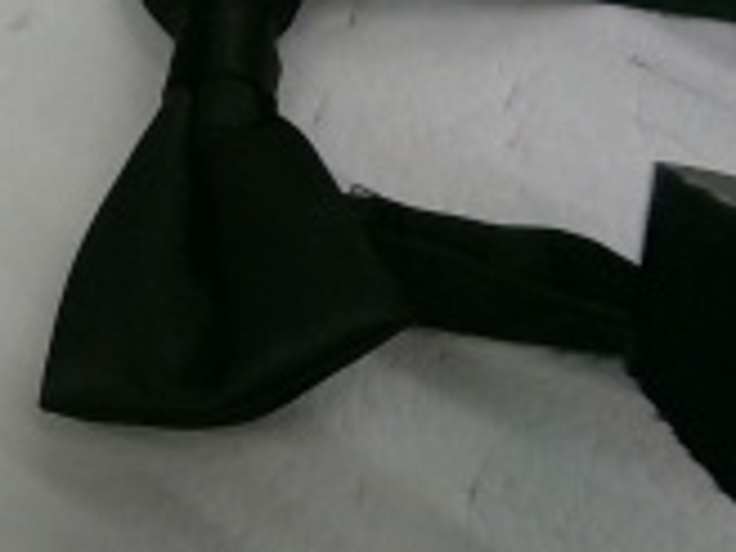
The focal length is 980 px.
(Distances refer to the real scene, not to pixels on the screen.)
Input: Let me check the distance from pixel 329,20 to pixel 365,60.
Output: The distance is about 0.4 in.
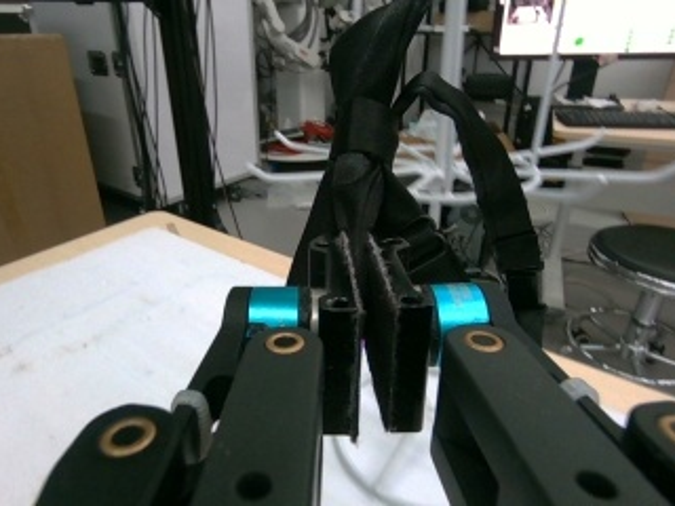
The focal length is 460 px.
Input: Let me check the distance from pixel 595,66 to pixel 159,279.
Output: The distance is about 61.9 in.
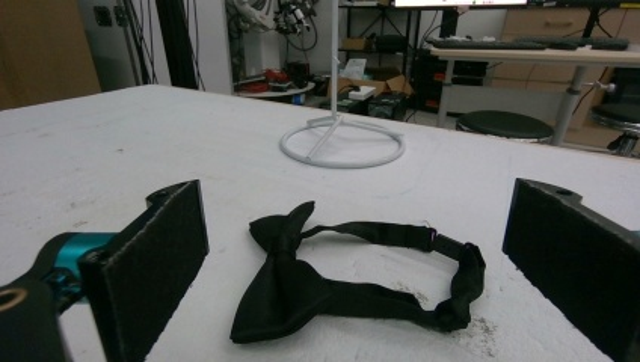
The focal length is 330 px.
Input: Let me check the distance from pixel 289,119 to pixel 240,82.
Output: The distance is about 107.9 in.
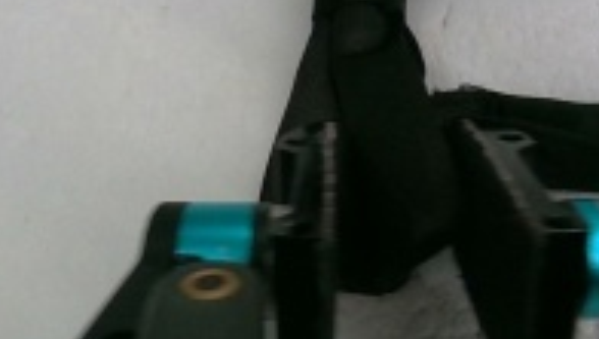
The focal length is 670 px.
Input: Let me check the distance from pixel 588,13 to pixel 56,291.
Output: The distance is about 4.4 in.
